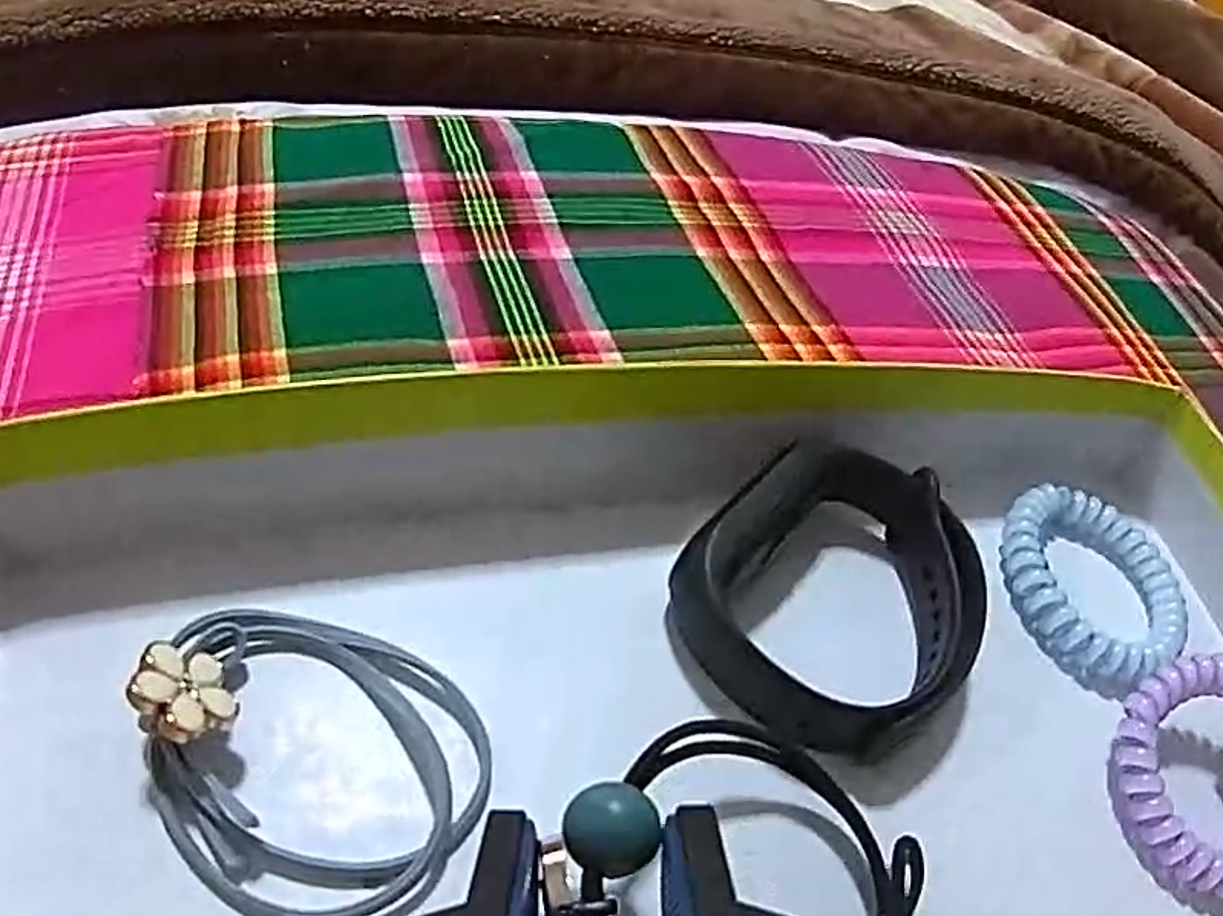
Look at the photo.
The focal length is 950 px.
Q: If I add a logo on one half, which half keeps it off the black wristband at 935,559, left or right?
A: left
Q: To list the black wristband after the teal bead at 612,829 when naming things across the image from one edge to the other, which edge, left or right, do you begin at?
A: left
